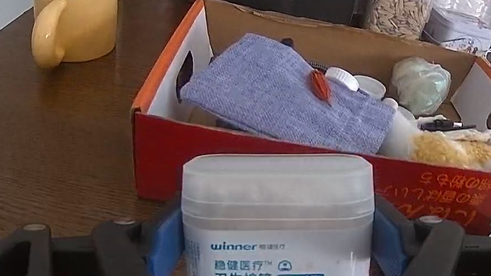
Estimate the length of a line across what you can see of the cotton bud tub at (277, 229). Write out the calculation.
Actual span ≈ 5.5 cm
Opposite edges: (183, 234), (371, 239)
Apparent span = √((371 - 183)² + (239 - 234)²) = 188 px
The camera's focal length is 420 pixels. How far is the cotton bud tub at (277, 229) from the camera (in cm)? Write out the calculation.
Distance from the camera = focal length × actual span / apparent span = 420 × 5.5 / 188 = 12.3 cm
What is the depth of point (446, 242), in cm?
8.7
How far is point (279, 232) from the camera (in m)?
0.114
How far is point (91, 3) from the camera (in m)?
0.383
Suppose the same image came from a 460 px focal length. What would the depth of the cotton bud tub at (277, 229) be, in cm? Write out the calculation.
Distance from the camera = focal length × actual span / apparent span = 460 × 5.5 / 188 = 13.5 cm
